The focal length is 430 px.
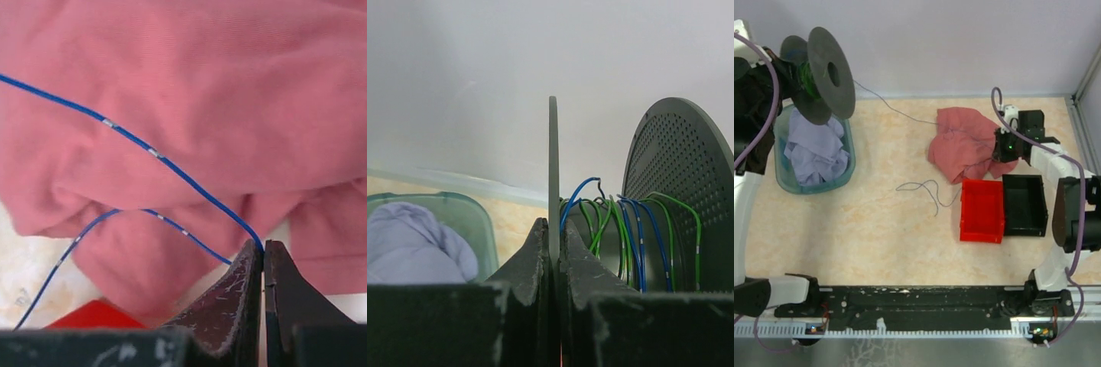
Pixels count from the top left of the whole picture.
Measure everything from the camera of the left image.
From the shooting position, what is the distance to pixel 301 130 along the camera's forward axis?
163 millimetres

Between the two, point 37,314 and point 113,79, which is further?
point 37,314

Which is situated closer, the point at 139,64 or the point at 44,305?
the point at 139,64

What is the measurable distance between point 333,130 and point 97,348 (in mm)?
142

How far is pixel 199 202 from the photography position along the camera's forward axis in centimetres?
18.6

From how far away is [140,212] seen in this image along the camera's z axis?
0.193m

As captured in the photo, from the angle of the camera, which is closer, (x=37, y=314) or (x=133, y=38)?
(x=133, y=38)

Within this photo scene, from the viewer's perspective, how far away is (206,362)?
4.2 centimetres

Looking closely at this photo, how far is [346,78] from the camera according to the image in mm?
154

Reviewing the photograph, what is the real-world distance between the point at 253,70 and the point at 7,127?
0.363ft

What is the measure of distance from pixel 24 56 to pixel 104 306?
0.136 meters

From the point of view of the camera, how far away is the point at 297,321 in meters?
0.076

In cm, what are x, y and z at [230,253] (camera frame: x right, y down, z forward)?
(2.3, 3.4, 21.0)

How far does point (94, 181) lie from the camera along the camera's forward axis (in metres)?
0.191

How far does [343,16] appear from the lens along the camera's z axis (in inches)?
6.57

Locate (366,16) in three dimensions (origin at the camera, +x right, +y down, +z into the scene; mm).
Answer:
(76, -70, 169)

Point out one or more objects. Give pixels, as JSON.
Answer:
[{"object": "loose cable", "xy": [107, 122]}]

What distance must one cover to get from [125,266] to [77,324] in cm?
5.0
